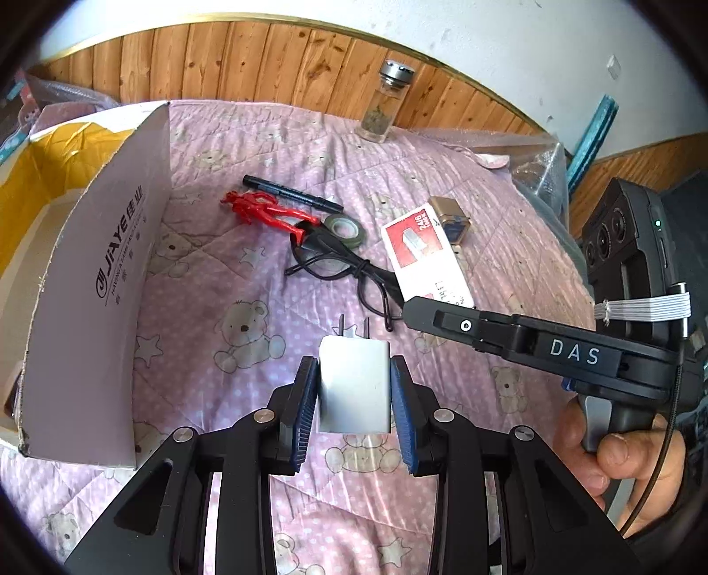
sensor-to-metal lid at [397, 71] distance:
15.4 inches
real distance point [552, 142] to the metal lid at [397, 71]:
27.4 inches
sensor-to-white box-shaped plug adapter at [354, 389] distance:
4.3 inches
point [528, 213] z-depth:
23.6 inches
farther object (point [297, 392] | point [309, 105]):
Point [309, 105]
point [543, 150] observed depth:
26.9 inches
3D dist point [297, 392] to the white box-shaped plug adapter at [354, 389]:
1.1 inches
